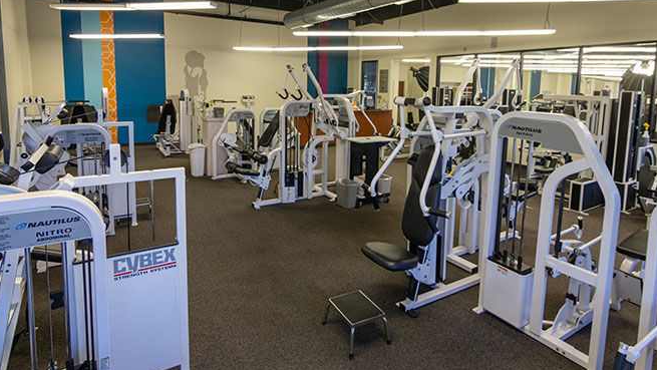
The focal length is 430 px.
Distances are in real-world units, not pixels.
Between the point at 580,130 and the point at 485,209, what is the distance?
96cm

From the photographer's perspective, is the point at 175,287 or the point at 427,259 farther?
the point at 427,259

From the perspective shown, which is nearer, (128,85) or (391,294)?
(391,294)

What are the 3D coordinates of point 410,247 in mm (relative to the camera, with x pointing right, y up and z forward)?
(641, -484, 3353)

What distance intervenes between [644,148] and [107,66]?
10.9 m

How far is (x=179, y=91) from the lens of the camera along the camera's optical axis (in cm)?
1138

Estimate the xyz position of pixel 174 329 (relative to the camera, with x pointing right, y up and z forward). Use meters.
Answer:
(-0.84, -0.79, 2.34)

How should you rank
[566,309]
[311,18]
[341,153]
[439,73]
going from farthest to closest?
1. [439,73]
2. [311,18]
3. [341,153]
4. [566,309]

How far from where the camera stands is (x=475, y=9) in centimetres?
950

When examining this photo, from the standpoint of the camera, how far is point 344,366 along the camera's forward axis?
2631 mm

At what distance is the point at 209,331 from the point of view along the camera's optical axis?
2988 mm

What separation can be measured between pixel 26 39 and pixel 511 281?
34.8ft

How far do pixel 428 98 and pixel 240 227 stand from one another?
3.09 metres

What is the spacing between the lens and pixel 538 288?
2.85m

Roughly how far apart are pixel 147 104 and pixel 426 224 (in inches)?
386

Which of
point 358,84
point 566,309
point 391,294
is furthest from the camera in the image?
point 358,84

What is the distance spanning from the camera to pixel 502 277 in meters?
3.08

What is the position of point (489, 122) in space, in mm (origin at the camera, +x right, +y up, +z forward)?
(1294, 499, 3443)

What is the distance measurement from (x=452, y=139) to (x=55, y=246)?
3.71 meters

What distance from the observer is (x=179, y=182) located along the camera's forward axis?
2.22 metres

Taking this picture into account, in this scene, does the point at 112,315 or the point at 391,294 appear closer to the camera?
the point at 112,315

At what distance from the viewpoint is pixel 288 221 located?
548 centimetres

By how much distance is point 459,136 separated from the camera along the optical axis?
3.21 m
